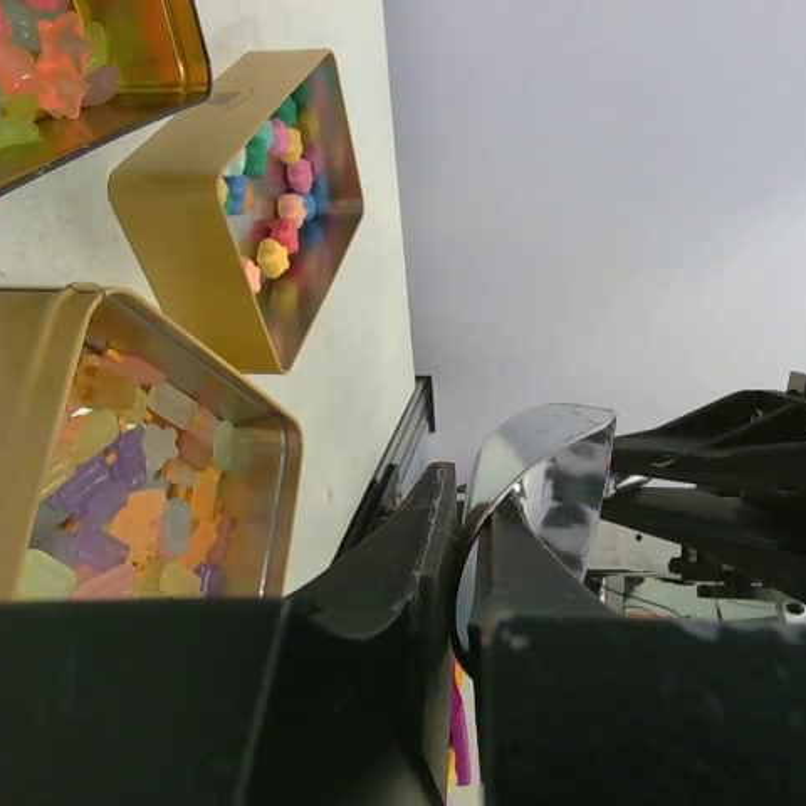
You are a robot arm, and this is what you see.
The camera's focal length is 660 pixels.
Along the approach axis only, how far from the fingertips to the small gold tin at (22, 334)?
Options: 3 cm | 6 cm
6 cm
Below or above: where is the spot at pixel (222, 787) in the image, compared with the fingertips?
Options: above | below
below
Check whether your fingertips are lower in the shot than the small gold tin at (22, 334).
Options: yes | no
yes
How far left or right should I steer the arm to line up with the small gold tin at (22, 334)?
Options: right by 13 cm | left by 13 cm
left by 13 cm
